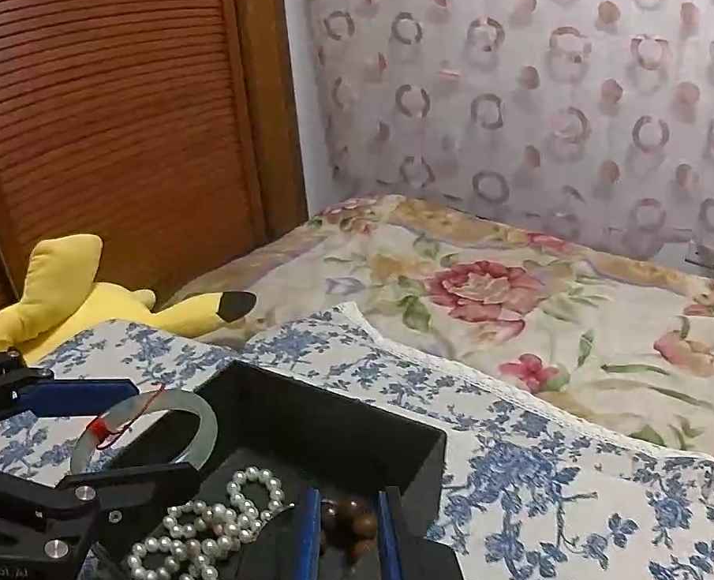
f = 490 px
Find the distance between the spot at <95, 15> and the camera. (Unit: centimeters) 78.2cm
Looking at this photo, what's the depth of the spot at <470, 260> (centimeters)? 116.6cm
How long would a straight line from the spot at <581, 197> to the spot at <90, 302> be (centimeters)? 175.1cm
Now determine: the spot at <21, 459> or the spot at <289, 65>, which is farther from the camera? the spot at <289, 65>
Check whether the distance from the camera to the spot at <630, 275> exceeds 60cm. yes
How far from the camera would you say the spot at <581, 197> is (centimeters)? 177.4cm
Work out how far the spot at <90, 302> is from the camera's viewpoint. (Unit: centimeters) 63.5cm
